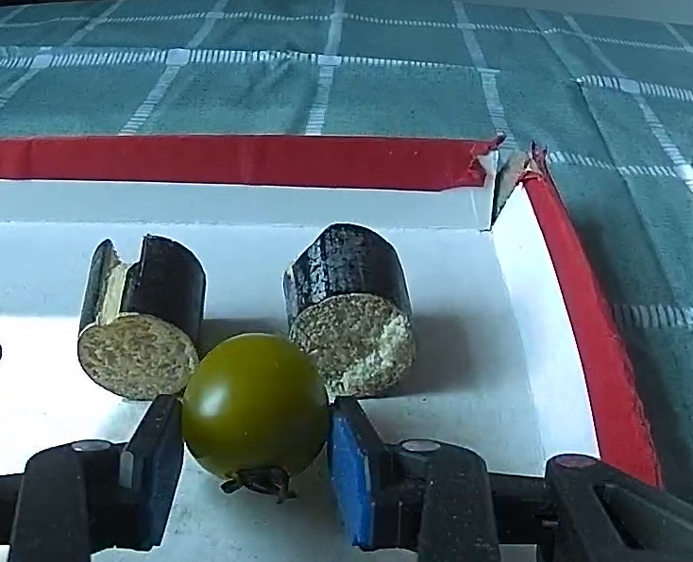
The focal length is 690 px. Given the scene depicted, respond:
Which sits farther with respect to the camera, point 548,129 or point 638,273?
point 548,129

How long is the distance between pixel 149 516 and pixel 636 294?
19.2cm

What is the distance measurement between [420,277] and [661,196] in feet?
0.431

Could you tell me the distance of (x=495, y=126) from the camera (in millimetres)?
337

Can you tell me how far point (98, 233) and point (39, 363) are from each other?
66mm

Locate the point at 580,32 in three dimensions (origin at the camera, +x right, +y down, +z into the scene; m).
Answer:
(0.176, -0.179, 0.479)

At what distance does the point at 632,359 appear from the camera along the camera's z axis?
0.688ft

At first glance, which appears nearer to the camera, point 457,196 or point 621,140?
point 457,196

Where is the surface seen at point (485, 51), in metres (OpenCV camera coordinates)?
(0.091, -0.144, 0.429)

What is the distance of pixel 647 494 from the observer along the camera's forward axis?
83 millimetres

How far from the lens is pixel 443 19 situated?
0.483 meters

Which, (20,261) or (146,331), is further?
(20,261)

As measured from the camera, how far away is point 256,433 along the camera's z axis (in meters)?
0.132

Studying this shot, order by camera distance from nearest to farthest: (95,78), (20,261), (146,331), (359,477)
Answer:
1. (359,477)
2. (146,331)
3. (20,261)
4. (95,78)

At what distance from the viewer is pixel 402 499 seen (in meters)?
0.096

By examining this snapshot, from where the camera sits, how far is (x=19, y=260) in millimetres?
234

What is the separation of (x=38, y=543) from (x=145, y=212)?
0.196m

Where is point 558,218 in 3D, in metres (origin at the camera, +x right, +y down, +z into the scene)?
(0.066, -0.019, 0.212)

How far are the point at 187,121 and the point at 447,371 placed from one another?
0.197 m

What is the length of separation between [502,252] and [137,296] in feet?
0.423

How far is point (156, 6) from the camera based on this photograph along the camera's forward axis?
0.496 m

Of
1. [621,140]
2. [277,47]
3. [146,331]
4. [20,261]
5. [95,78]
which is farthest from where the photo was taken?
[277,47]

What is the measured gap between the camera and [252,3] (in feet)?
1.644
